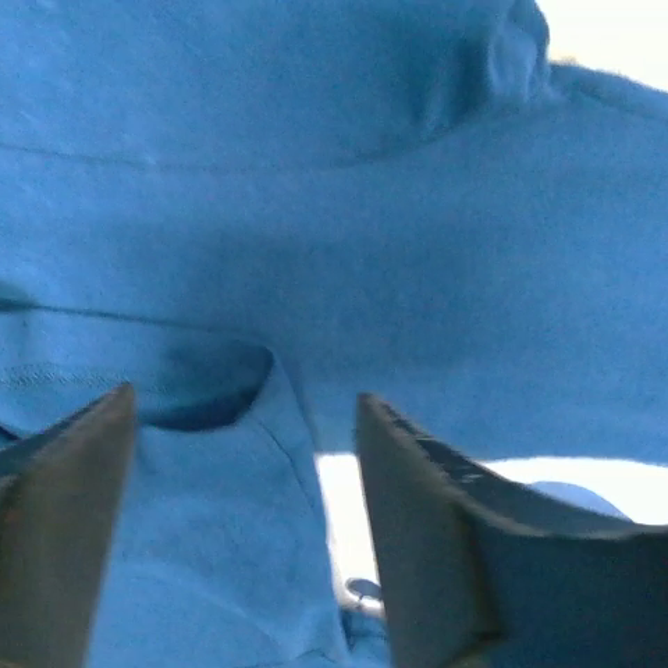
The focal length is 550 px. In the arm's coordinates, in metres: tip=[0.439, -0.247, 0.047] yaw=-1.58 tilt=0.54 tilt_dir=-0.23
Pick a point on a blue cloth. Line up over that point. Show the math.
Blue cloth: at (253, 209)
Going straight down, the gripper lands at: (236, 361)
Gap right in the picture ≈ 0.006 m
Gap up in the picture ≈ 0.048 m
Picture right, in the arm's axes = (cos(yaw), sin(yaw)) = (cos(-1.58), sin(-1.58)) = (-0.009, -1.000)
Picture up, in the arm's axes = (-sin(yaw), cos(yaw)) = (1.000, -0.009)
Move = gap right · picture right + gap up · picture up = 0.006 · (-0.009, -1.000) + 0.048 · (1.000, -0.009) = (0.048, -0.006) m
Goal = tip + move = (0.439, -0.247) + (0.048, -0.006) = (0.487, -0.253) m
Length of the move = √(0.048² + (-0.006)²) = 0.048 m
Lined up already (within 0.02 m)? 0.048 ≥ 0.02, so no
